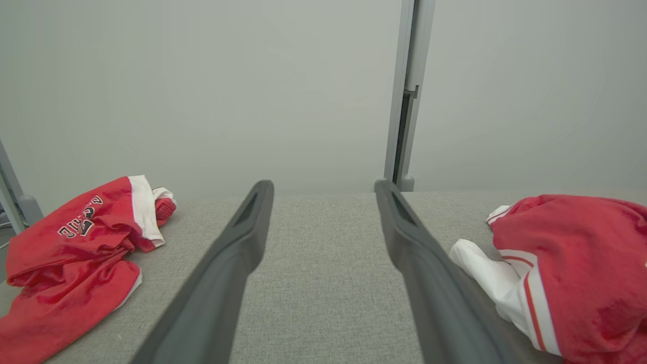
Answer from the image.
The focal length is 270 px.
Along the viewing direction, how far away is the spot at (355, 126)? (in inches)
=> approximately 28.0 inches
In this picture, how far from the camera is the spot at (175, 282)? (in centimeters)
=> approximately 28.1 centimeters
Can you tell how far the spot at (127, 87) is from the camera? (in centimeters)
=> approximately 61.9 centimeters
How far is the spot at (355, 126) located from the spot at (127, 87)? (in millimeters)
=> approximately 552 millimeters
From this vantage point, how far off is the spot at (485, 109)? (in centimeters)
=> approximately 72.3 centimeters
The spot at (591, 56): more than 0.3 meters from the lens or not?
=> yes
